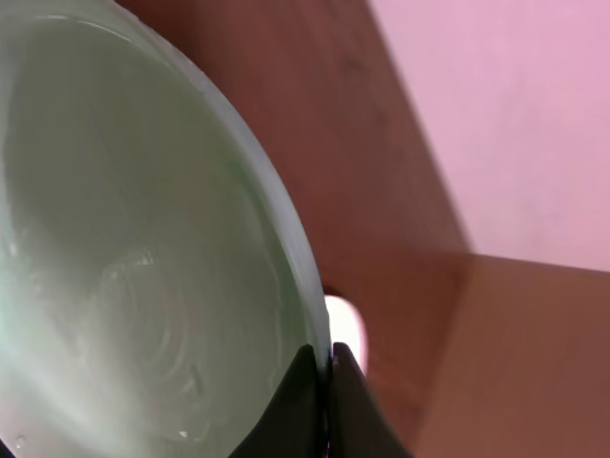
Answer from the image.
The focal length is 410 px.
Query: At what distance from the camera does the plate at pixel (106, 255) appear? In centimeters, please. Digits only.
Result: 13.5
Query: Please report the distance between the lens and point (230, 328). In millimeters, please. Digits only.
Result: 123
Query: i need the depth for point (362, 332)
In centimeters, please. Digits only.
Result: 55.0
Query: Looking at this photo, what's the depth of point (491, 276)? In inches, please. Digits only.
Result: 31.8
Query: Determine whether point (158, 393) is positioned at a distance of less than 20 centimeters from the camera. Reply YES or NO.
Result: YES
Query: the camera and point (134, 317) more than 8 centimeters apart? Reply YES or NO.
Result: YES
